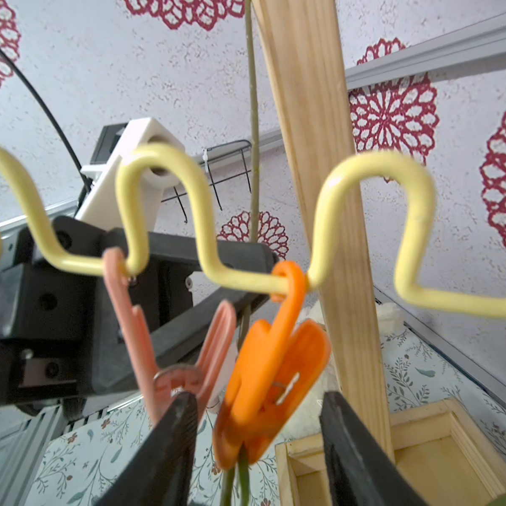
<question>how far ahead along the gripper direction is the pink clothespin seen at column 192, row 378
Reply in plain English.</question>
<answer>Estimated 0.3 inches.</answer>
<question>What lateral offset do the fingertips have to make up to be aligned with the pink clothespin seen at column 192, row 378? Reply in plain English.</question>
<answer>About 0.9 inches left.</answer>
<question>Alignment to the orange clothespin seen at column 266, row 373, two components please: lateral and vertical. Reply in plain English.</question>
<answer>0.1 inches right and 0.9 inches up to line up with the orange clothespin seen at column 266, row 373.</answer>
